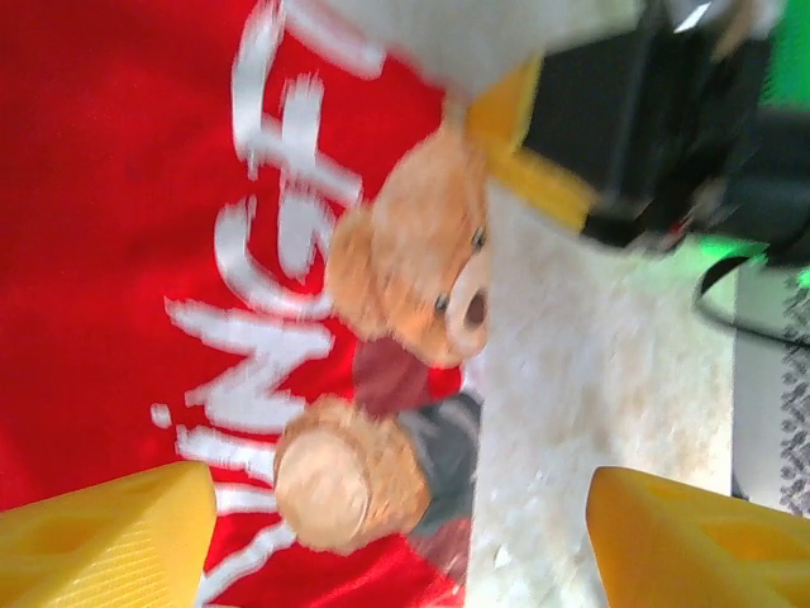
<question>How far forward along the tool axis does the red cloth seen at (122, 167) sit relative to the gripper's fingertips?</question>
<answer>Looks like 9.0 cm.</answer>
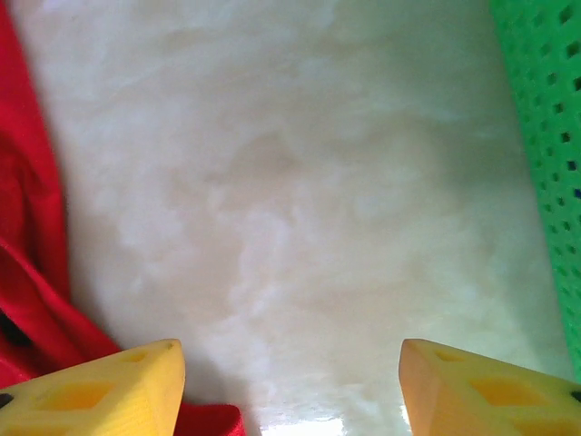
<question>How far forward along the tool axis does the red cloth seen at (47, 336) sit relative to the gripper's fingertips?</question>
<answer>Looks like 4.3 cm.</answer>
